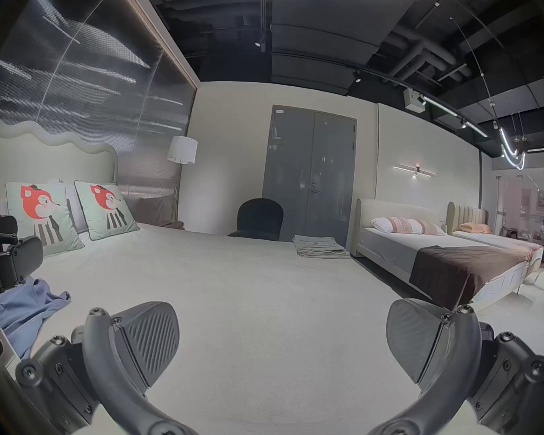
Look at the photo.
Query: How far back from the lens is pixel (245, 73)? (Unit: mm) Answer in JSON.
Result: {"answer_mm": 2612}
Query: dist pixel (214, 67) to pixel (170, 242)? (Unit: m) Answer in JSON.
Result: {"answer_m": 3.283}
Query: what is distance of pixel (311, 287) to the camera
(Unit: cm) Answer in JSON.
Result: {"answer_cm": 64.1}
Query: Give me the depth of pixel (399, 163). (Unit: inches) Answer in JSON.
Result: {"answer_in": 108.8}
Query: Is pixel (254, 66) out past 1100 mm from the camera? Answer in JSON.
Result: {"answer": true}
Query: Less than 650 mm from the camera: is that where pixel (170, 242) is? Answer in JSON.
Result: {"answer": false}
